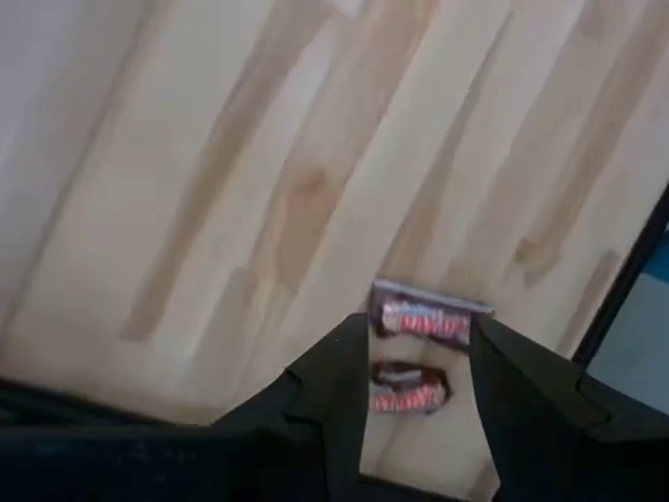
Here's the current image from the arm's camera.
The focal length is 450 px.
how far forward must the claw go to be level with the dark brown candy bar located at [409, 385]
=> The axial distance from the jaws to the dark brown candy bar located at [409, 385] is 0.167 meters.
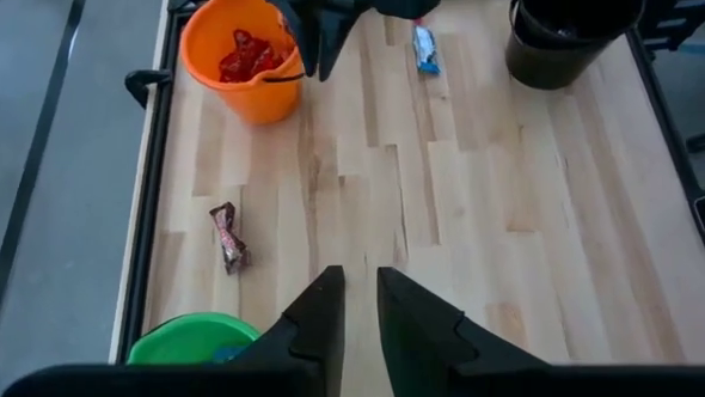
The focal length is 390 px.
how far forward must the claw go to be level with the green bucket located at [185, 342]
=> The axial distance from the jaws to the green bucket located at [185, 342] is 0.244 meters.
